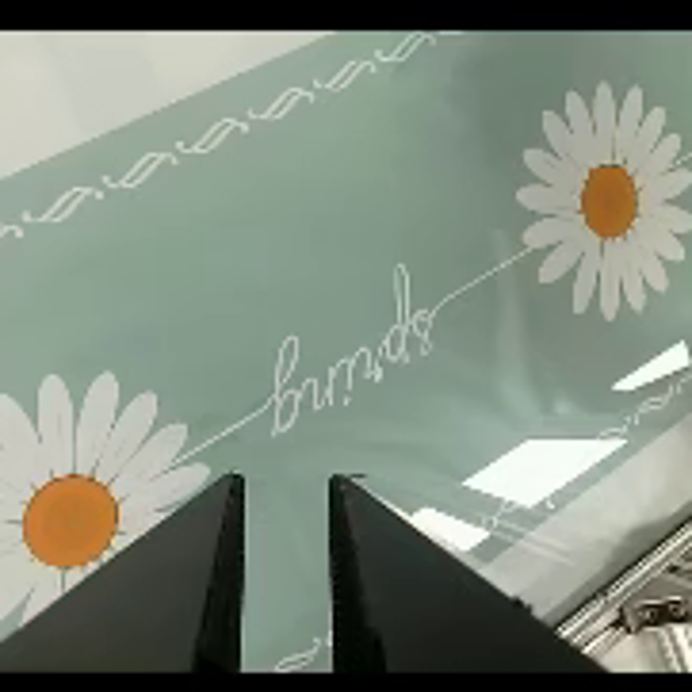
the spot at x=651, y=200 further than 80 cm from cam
no
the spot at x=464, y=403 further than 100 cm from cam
no
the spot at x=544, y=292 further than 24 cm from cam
yes
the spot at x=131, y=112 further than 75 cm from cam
no
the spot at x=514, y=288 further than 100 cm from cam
no
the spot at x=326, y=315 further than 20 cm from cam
yes
